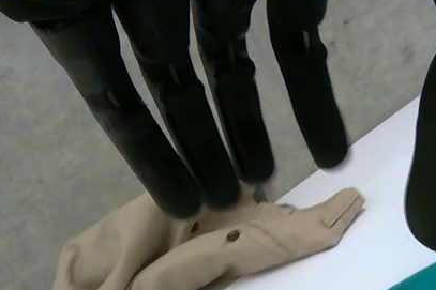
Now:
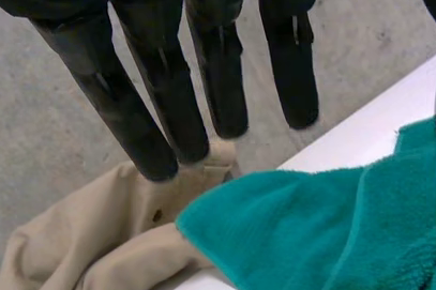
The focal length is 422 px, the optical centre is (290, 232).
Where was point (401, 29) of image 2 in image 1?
[423, 44]
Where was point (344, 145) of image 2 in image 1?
[371, 157]
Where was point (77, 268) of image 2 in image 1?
[125, 276]
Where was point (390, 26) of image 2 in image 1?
[412, 41]
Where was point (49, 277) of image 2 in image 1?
[101, 285]
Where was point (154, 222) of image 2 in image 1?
[193, 233]
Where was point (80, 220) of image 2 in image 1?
[128, 232]
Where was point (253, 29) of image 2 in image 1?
hidden
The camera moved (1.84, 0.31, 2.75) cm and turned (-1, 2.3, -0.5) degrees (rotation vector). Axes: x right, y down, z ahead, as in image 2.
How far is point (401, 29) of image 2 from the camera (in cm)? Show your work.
Same point in image 1: (423, 44)
Lens distortion: small
Corrected for the turn = (423, 44) rotated by (1, -2.3, 0.5) degrees = (407, 38)
Parallax in y = 38 - 29 = 9 px, too small to triangulate
Depth by eye: about 68.7 cm
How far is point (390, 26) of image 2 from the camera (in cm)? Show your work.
Same point in image 1: (412, 41)
Lens distortion: small
Corrected for the turn = (412, 41) rotated by (1, -2.3, 0.5) degrees = (396, 35)
Parallax in y = 35 - 26 = 9 px, too small to triangulate
Depth by eye: about 67.8 cm
